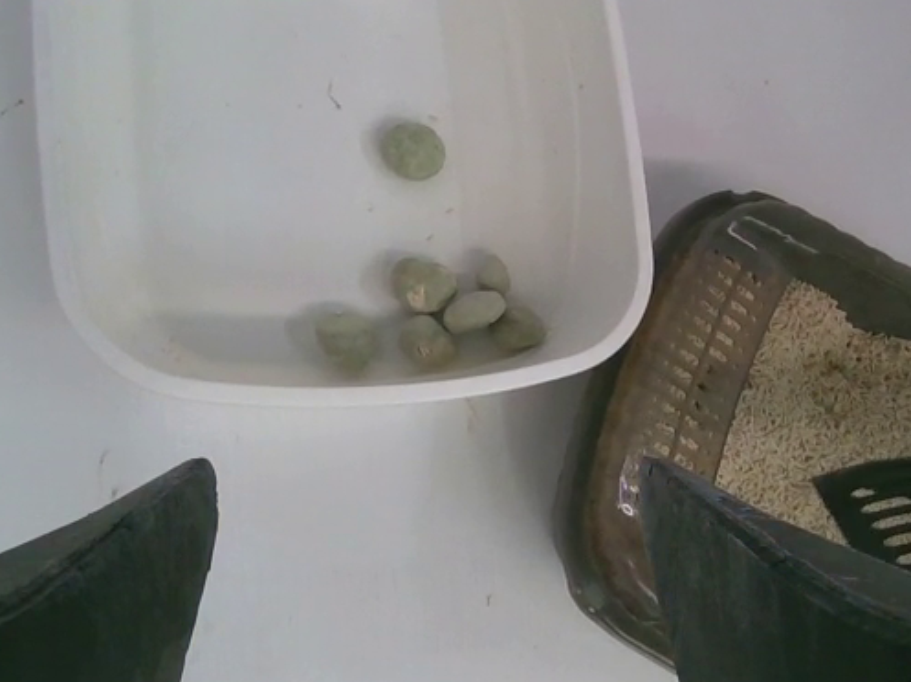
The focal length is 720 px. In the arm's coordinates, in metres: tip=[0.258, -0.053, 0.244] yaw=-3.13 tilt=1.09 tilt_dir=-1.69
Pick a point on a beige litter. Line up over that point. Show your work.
Beige litter: pixel (836, 396)
Where the gripper would land: (324, 512)
Offset right in the picture ~ 0.311 m
Offset up in the picture ~ 0.068 m
Picture right, in the arm's axes = (cos(yaw), sin(yaw)) = (cos(-3.13), sin(-3.13)) = (-1.000, -0.012)
Picture up, in the arm's axes = (-sin(yaw), cos(yaw)) = (0.012, -1.000)
Move = offset right * picture right + offset up * picture up = 0.311 * (-1.000, -0.012) + 0.068 * (0.012, -1.000) = (-0.310, -0.072) m
Target = tip + move = (0.258, -0.053) + (-0.310, -0.072) = (-0.052, -0.125) m
Length of the move = sqrt((-0.310)**2 + (-0.072)**2) = 0.318 m
Lined up to begin with (within 0.02 m)? 0.318 >= 0.02, so no
